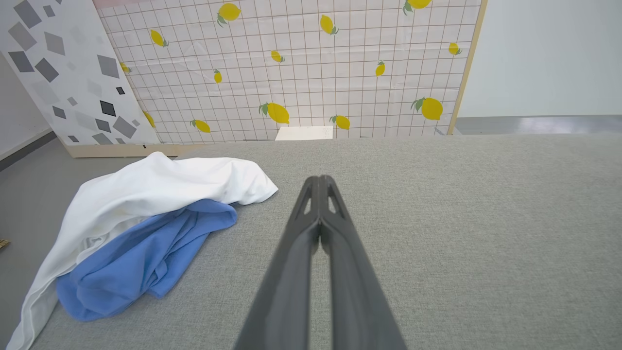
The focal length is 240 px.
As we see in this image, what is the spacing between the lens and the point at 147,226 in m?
0.226

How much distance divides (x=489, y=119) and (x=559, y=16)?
420 mm

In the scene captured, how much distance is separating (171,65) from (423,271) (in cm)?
99.0

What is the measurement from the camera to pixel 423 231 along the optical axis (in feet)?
0.834

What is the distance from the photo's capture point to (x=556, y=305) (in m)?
0.183

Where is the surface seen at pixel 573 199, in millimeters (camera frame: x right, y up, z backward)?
(315, -39, -272)

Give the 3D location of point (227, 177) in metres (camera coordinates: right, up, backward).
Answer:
(-0.095, -0.013, -0.276)

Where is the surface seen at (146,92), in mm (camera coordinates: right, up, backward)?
(-640, 289, -918)

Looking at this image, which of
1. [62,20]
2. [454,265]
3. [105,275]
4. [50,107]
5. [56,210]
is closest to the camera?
[105,275]

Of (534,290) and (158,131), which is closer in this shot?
(534,290)

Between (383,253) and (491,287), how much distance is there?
9.3 cm

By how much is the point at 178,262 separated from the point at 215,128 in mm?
832

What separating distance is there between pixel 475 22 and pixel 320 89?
51.0cm

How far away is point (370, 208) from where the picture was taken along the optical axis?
0.289 m

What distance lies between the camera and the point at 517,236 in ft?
0.784

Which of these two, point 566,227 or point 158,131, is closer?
point 566,227

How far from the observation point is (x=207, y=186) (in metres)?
0.253

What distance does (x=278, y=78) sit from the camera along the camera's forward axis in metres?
0.848

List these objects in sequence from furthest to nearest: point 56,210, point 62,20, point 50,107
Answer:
point 50,107
point 56,210
point 62,20

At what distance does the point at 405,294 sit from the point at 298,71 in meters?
0.775

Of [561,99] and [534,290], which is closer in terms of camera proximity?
[534,290]

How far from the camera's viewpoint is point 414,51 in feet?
2.497

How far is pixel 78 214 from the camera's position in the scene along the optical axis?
216mm
